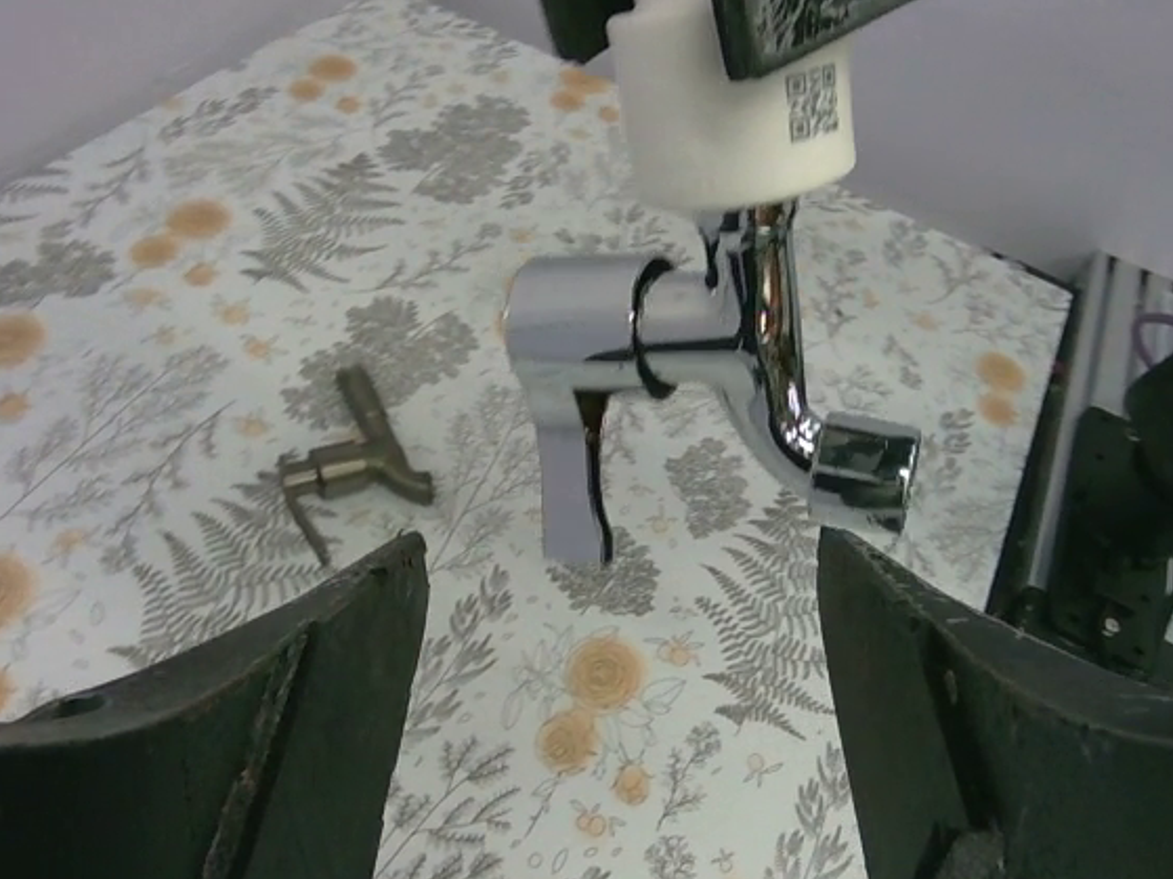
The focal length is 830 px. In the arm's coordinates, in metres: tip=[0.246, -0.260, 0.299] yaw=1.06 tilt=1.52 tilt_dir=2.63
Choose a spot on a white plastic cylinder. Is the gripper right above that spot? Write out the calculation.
White plastic cylinder: pixel (714, 145)
Where the gripper would land: (543, 865)
Offset right in the image: about 0.006 m
Offset up in the image: about 0.036 m
Image right, in the arm's axes = (cos(yaw), sin(yaw)) = (cos(1.06), sin(1.06)) = (0.489, 0.872)
Image up, in the arm's axes = (-sin(yaw), cos(yaw)) = (-0.872, 0.489)
Move = offset right * image right + offset up * image up = 0.006 * (0.489, 0.872) + 0.036 * (-0.872, 0.489) = (-0.028, 0.023) m
New position = tip + move = (0.246, -0.260) + (-0.028, 0.023) = (0.218, -0.237) m
Distance to move = sqrt((-0.028)^2 + 0.023^2) = 0.036 m
Lined up (within 0.02 m)? 0.036 >= 0.02, so no
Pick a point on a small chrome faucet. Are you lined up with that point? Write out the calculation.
Small chrome faucet: pixel (599, 328)
Where the gripper would land: (543, 865)
Offset right in the image: about -0.006 m (as if seen from straight overhead; perspective puts the point's pixel right of the landing spot)
Offset up in the image: about 0.040 m
Image right, in the arm's axes = (cos(yaw), sin(yaw)) = (cos(1.06), sin(1.06)) = (0.489, 0.872)
Image up, in the arm's axes = (-sin(yaw), cos(yaw)) = (-0.872, 0.489)
Move = offset right * image right + offset up * image up = -0.006 * (0.489, 0.872) + 0.040 * (-0.872, 0.489) = (-0.038, 0.014) m
New position = tip + move = (0.246, -0.260) + (-0.038, 0.014) = (0.208, -0.246) m
Distance to move = sqrt((-0.038)^2 + 0.014^2) = 0.040 m
Lined up (within 0.02 m)? 0.040 >= 0.02, so no
